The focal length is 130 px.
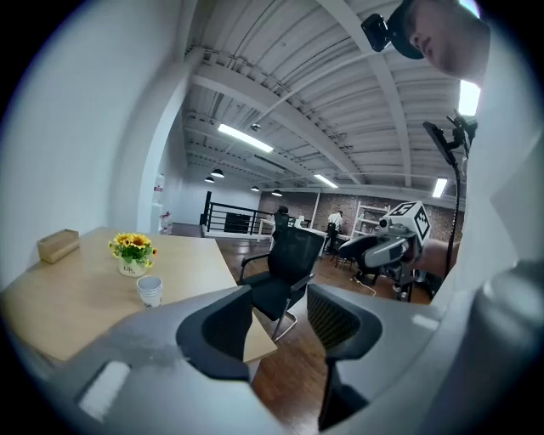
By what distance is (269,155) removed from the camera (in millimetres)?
3627

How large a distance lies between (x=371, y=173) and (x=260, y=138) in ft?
10.236

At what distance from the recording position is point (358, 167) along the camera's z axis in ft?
10.385

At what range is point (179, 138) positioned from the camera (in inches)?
98.23

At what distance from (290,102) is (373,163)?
2.561 meters

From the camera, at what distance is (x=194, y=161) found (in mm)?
4231

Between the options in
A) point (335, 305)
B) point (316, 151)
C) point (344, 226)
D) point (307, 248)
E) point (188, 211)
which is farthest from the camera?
point (188, 211)

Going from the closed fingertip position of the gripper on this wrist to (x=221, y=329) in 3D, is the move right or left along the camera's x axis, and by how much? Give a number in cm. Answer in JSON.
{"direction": "left", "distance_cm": 3.7}

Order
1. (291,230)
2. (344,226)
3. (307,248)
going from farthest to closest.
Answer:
(344,226)
(291,230)
(307,248)

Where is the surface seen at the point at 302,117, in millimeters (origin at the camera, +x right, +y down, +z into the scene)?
(461, -1735, 1827)

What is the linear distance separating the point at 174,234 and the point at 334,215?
4772 millimetres

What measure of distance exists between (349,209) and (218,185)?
15.571ft

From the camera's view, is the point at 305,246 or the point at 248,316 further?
the point at 305,246

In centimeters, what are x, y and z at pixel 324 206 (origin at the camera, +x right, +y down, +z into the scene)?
(179.5, -49.2, 450.1)

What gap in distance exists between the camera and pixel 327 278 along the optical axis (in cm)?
224.1

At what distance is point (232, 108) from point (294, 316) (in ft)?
11.231

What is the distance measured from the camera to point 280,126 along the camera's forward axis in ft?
7.760

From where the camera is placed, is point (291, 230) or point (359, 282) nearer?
point (291, 230)

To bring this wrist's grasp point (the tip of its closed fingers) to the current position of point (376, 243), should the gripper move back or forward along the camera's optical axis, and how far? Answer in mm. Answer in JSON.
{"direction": "forward", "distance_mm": 113}

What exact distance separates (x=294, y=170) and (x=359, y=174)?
2048 mm

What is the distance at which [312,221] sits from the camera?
465.5 cm

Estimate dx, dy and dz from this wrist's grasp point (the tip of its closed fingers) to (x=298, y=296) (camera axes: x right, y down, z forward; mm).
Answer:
(173, 531, 777)

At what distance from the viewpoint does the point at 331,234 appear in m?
3.866

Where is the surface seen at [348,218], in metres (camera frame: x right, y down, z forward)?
(2.386, -0.023, 3.824)

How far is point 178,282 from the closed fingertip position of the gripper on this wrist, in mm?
529

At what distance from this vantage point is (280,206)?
2979mm

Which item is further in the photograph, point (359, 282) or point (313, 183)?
point (313, 183)
